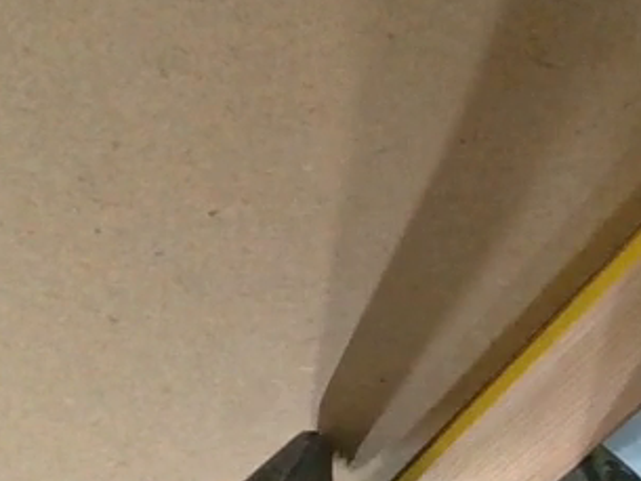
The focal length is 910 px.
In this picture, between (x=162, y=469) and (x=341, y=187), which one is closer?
(x=341, y=187)

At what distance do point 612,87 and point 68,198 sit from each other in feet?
0.280

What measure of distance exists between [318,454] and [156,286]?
3.9cm

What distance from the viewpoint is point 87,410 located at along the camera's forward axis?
0.568 ft

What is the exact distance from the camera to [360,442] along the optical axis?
0.150 m

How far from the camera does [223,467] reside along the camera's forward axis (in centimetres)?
16.5

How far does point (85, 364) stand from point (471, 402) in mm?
72

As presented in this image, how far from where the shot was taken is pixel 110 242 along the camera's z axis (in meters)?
0.150

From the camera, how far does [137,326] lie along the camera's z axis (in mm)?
157

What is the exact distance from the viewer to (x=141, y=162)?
13.9cm

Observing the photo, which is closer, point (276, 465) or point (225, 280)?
point (276, 465)

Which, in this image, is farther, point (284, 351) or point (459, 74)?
point (284, 351)

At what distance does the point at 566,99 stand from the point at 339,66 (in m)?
0.029

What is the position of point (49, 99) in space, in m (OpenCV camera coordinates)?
(-0.038, -0.020, 0.140)

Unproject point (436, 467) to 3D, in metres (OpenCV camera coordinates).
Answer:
(0.018, 0.035, 0.134)

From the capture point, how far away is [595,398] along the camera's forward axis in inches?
4.58

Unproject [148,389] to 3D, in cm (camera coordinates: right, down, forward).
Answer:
(-3.0, 2.7, 16.3)

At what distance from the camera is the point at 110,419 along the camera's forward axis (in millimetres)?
172

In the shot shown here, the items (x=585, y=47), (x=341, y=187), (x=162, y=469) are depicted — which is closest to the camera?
(x=585, y=47)

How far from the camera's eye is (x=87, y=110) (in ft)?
0.455

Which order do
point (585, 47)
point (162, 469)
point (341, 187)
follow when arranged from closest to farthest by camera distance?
point (585, 47) < point (341, 187) < point (162, 469)
